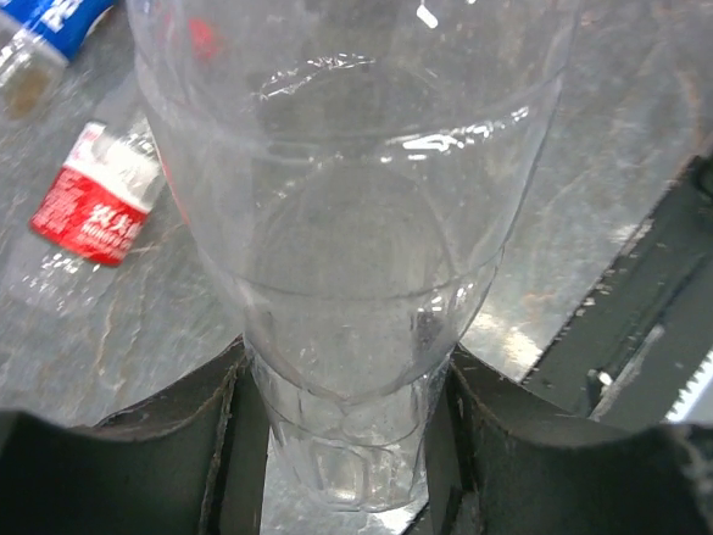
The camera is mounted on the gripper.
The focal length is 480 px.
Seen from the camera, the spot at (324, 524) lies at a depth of 14.4in.
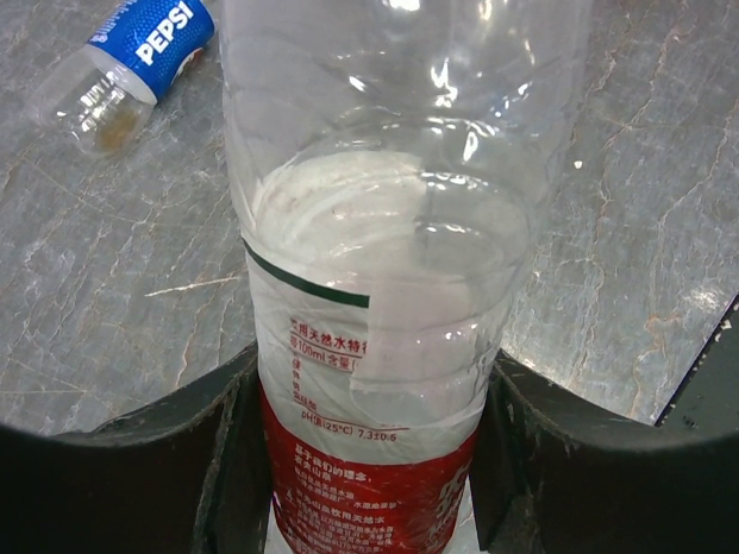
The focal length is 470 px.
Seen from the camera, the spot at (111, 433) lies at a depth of 2.8in.
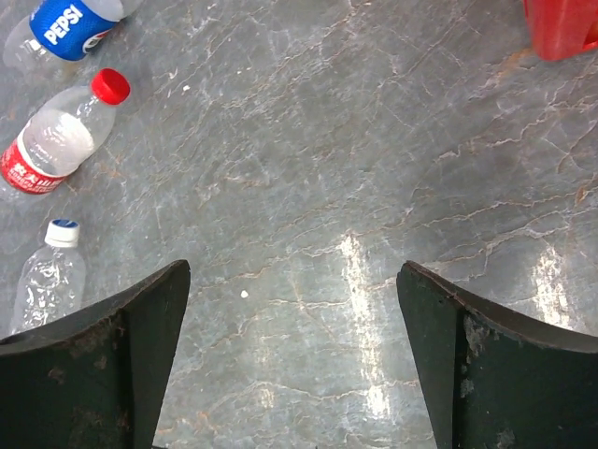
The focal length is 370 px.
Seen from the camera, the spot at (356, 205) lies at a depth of 10.5in.
